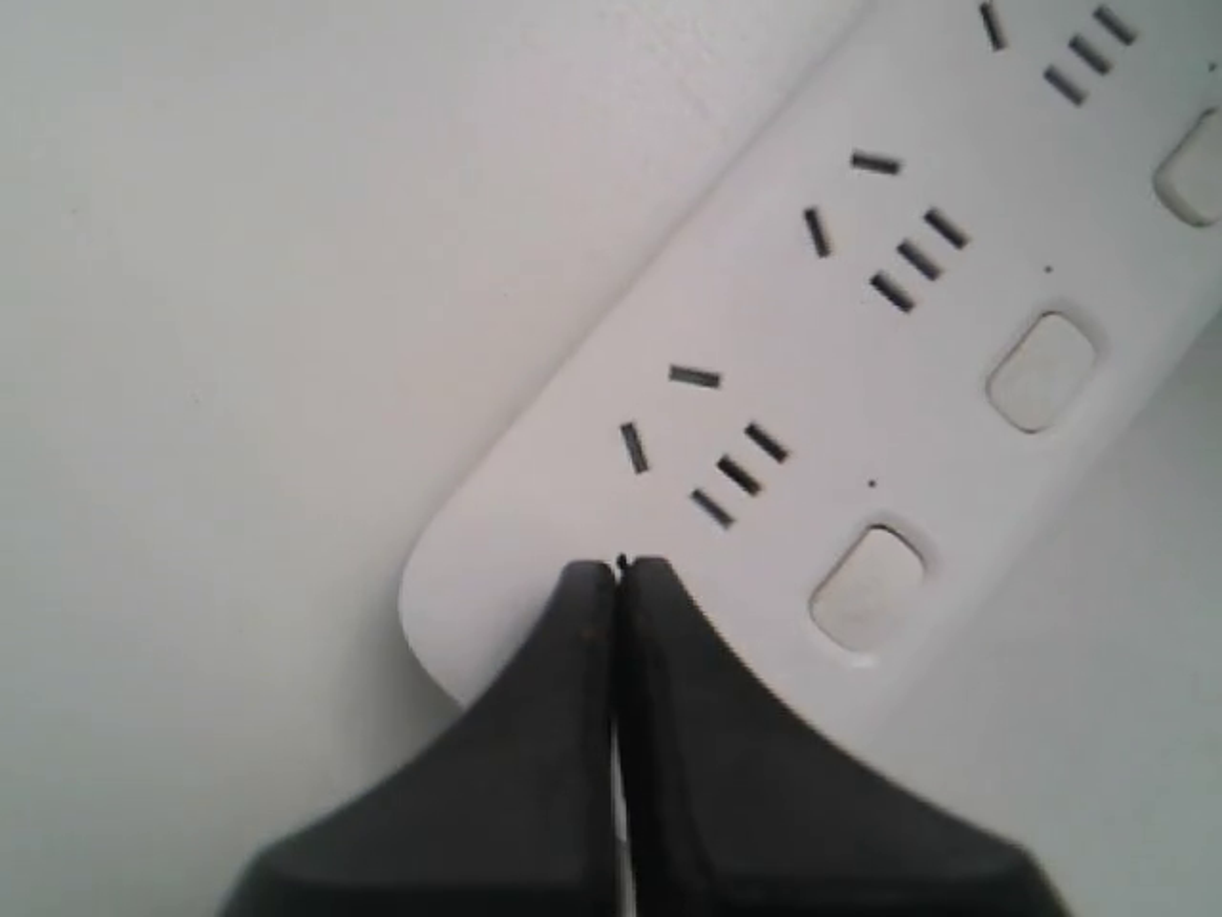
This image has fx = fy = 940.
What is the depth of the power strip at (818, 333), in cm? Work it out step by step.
True size ≈ 6.7 cm
Edges: (690, 224), (1039, 523)
Size in pixels = √((1039 − 690)² + (523 − 224)²) = 460 px
Distance = focal length × true size / size in pixels = 940 × 6.7 / 460 = 13.7 cm
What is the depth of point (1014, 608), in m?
0.152
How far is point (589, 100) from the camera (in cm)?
16.0
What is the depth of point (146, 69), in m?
0.153
